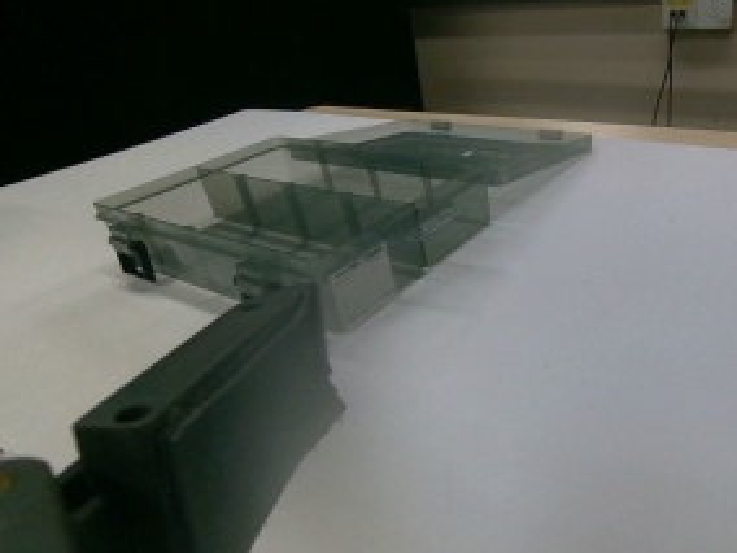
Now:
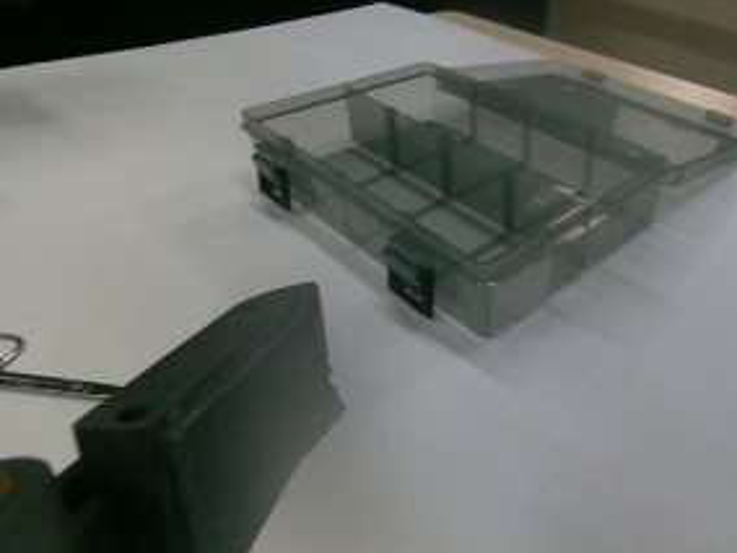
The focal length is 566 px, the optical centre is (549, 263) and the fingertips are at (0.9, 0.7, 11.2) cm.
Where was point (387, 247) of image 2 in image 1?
[236, 276]
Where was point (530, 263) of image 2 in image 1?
[367, 258]
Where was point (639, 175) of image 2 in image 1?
[466, 179]
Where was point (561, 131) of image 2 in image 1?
[400, 164]
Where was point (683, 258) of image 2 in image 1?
[521, 240]
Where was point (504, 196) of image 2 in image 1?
[349, 220]
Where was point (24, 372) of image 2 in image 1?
out of view
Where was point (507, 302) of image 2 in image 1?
[352, 296]
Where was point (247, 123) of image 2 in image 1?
[102, 213]
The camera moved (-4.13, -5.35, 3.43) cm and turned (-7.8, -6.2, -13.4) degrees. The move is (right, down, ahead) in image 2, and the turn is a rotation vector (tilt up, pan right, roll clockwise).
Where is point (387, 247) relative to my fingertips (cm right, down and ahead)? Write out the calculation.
Match in image 1: (236, 276)
Lens distortion: small
With the camera's turn undone = (236, 276) rotated by (7.8, 6.2, 13.4) degrees = (322, 137)
Shift in y = 137 − 247 = -110 px
Pixels from centre = 137 − 263 = -126 px
Depth = (focal length × move down − pixels from centre × move ahead) ÷ shift = (566 × (-5.35) − (-126) × 3.43) ÷ (-110) = (-3028.1 − (-432.18)) ÷ (-110) = -2595.92 ÷ (-110) = 23.6 cm
Right of the camera = (x − centre x) × depth ÷ focal length = (387 − 549) × 23.6 ÷ 566 = -6.8 cm
Down from the camera = (y − centre y) × depth ÷ focal length = (247 − 263) × 23.6 ÷ 566 = -0.7 cm
From the fingertips = (right, down, depth) − fingertips = (-6.8, -0.7, 23.6) − (0.9, 0.7, 11.2) = (-7.7, -1.4, 12.4) cm
Would the fingertips close on that exact spot? no
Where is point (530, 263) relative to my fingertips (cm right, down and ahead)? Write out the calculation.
Match in image 1: (367, 258)
Lens distortion: small
With the camera's turn undone = (367, 258) rotated by (7.8, 6.2, 13.4) degrees = (445, 148)
Shift in y = 148 − 263 = -115 px
Pixels from centre = 148 − 263 = -115 px
Depth = (focal length × move down − pixels from centre × move ahead) ÷ shift = (566 × (-5.35) − (-115) × 3.43) ÷ (-115) = (-3028.1 − (-394.45)) ÷ (-115) = -2633.65 ÷ (-115) = 22.9 cm
Right of the camera = (x − centre x) × depth ÷ focal length = (530 − 549) × 22.9 ÷ 566 = -0.8 cm
Down from the camera = (y − centre y) × depth ÷ focal length = (263 − 263) × 22.9 ÷ 566 = 0.0 cm
From the fingertips = (right, down, depth) − fingertips = (-0.8, 0.0, 22.9) − (0.9, 0.7, 11.2) = (-1.7, -0.7, 11.7) cm
Would the fingertips close on that exact spot? no
